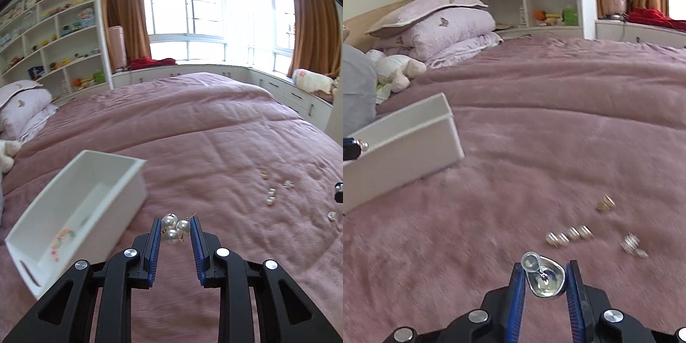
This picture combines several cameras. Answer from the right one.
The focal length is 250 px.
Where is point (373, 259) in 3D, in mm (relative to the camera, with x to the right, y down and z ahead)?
(-201, 113, 288)

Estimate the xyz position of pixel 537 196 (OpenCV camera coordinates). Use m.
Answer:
(0.030, 0.033, 0.324)

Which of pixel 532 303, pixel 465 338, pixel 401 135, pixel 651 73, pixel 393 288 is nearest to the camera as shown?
pixel 465 338

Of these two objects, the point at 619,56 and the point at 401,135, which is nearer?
the point at 401,135

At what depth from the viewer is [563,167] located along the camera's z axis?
363 millimetres

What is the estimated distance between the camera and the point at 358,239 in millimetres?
330

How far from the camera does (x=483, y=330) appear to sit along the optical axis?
71 mm

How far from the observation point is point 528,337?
0.18 metres

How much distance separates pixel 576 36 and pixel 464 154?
1.29m

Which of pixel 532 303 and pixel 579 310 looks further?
pixel 532 303

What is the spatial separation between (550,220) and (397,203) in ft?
0.85

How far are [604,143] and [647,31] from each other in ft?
5.13

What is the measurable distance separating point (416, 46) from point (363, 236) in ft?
3.38

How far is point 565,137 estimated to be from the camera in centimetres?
42.1

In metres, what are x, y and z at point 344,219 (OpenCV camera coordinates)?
(-0.332, 0.078, 0.388)

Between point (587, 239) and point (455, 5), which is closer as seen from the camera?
point (587, 239)

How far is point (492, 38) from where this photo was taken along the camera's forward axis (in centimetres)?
138.8

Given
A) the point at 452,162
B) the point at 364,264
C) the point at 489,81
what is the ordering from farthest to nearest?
the point at 489,81 → the point at 452,162 → the point at 364,264

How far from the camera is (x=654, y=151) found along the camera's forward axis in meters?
0.35

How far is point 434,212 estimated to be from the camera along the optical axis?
13.42 inches

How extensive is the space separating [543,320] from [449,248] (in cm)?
14.2

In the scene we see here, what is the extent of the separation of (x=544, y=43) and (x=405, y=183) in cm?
115.3

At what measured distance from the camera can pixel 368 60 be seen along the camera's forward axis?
66.6 cm
